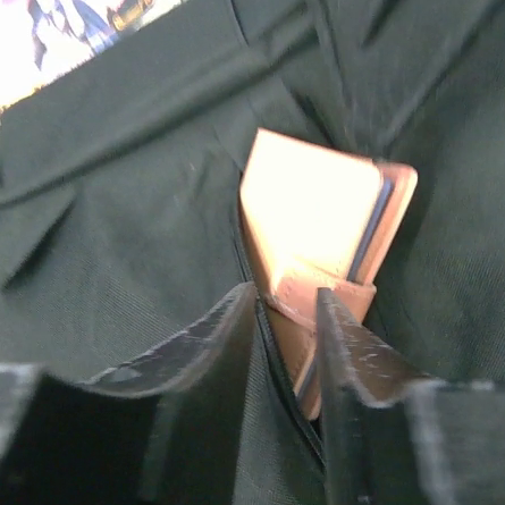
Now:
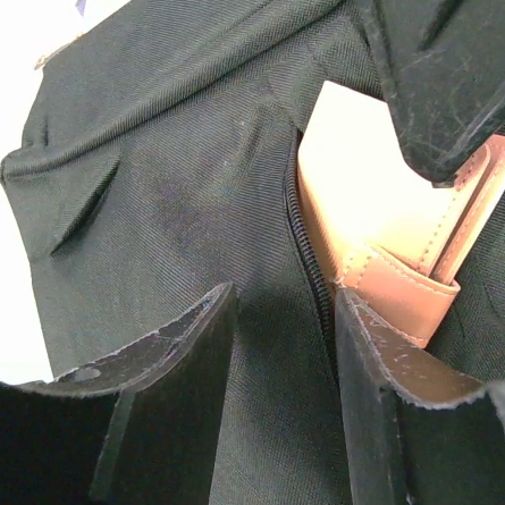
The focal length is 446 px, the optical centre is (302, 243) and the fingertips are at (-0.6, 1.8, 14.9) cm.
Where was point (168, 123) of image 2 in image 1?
[122, 165]
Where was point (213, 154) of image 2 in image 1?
[165, 192]
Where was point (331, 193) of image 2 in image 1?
[269, 221]
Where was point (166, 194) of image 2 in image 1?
[120, 228]
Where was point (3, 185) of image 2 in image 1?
out of view
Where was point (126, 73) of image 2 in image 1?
[82, 121]
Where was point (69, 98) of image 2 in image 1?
[25, 143]
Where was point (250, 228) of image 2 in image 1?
[199, 255]
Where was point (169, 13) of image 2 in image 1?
[124, 70]
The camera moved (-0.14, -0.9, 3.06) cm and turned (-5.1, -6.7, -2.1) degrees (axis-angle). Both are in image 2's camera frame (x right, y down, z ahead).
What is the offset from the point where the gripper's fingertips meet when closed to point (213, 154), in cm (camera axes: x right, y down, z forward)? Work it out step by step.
Same point in image 1: (165, 192)
Lens distortion: small
Corrected for the turn = (165, 192) rotated by (5.1, 6.7, 2.1) degrees = (221, 149)
Shift in x = 221 − 213 = 8 px, too small to triangulate
Depth by eye ≈ 18.7 cm
Right of the camera = (x − centre x) × depth / focal length = (213 − 302) × 18.7 / 446 = -3.7 cm
Down from the camera = (y − centre y) × depth / focal length = (154 − 243) × 18.7 / 446 = -3.7 cm
From the fingertips = (right, down, depth) − fingertips = (-3.7, -3.7, 18.7) − (-0.6, 1.8, 14.9) = (-3.1, -5.5, 3.8) cm
If I closed now, would that point be between the fingertips? no
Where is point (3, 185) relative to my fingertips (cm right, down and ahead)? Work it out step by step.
Same point in image 1: out of view, so can't triangulate
Depth by eye ≈ 25.5 cm
Right of the camera ≈ -17.3 cm
Down from the camera ≈ -3.4 cm
From the fingertips = (right, down, depth) − fingertips = (-17.3, -3.4, 25.5) − (-0.6, 1.8, 14.9) = (-16.7, -5.2, 10.6) cm
If I closed now, would that point be between the fingertips? no
